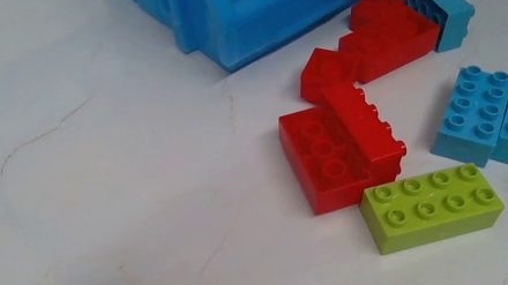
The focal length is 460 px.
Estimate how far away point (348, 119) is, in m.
0.257
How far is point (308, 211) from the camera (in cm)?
25.9
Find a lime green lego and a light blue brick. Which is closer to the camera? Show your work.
Lime green lego: at (408, 214), depth ≈ 22.9 cm
Light blue brick: at (475, 113), depth ≈ 26.7 cm
Compare the depths: 22.9 < 26.7
Closer: lime green lego
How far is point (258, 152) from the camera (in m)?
0.289
